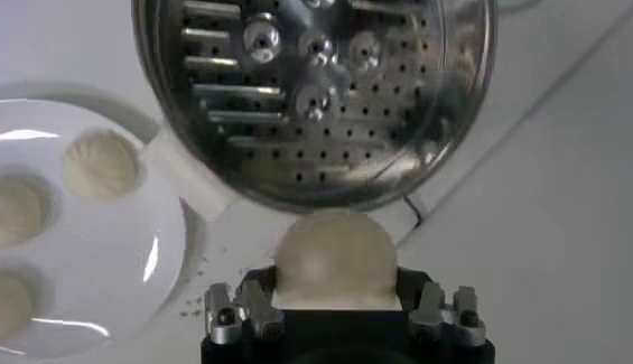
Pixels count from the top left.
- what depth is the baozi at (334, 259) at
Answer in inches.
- approximately 7.0 inches
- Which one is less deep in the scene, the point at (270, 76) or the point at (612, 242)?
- the point at (270, 76)
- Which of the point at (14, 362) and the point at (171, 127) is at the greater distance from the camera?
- the point at (14, 362)
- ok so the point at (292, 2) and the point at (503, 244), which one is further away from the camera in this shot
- the point at (503, 244)
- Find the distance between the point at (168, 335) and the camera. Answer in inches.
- approximately 20.7 inches
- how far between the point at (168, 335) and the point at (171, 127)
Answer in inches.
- approximately 13.7 inches
